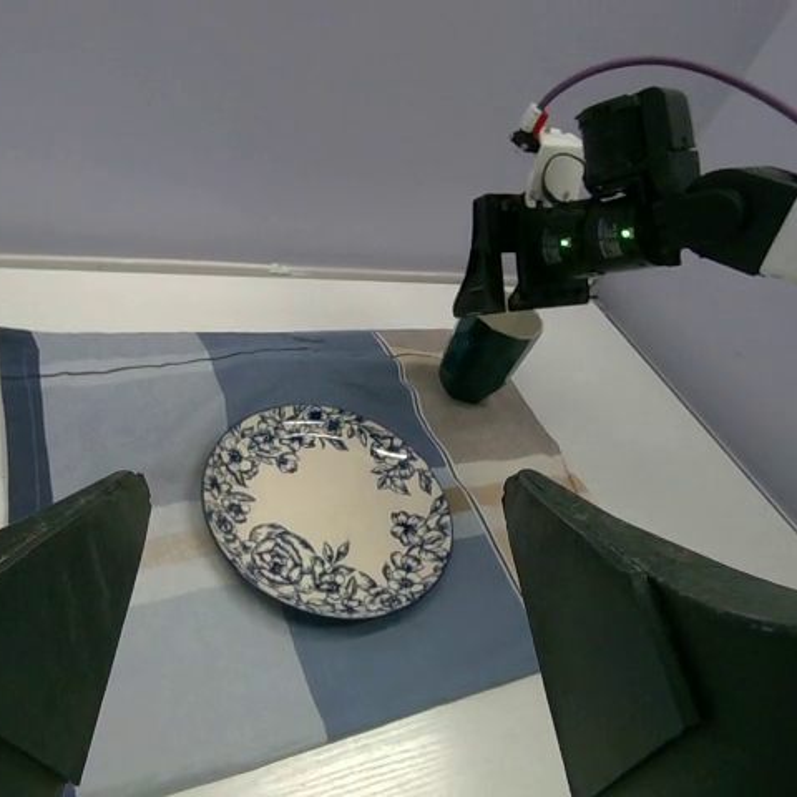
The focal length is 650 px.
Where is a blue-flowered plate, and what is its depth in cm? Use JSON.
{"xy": [322, 507], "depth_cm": 55.2}
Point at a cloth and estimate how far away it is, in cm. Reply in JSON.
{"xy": [231, 681], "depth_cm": 43.2}
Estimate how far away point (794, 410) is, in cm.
79.8
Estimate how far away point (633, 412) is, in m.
0.810
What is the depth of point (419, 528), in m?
0.563
